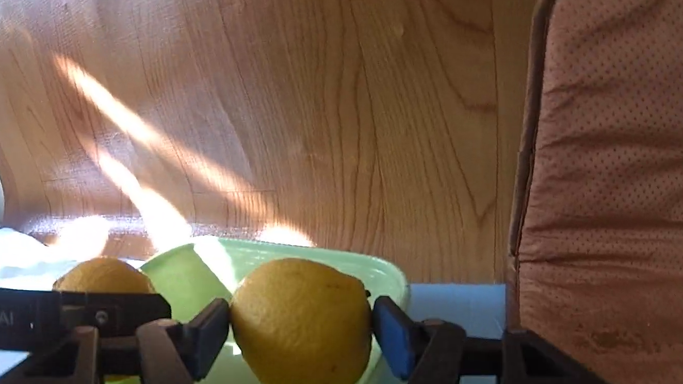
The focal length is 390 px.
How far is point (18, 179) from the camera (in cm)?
47.3
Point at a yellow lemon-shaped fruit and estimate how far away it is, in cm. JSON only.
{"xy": [300, 317], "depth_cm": 11.5}
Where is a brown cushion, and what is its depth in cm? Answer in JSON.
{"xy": [615, 245], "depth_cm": 21.4}
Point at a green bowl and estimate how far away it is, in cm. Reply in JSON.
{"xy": [205, 269], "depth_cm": 27.3}
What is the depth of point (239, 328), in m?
0.122
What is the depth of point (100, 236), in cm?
40.9
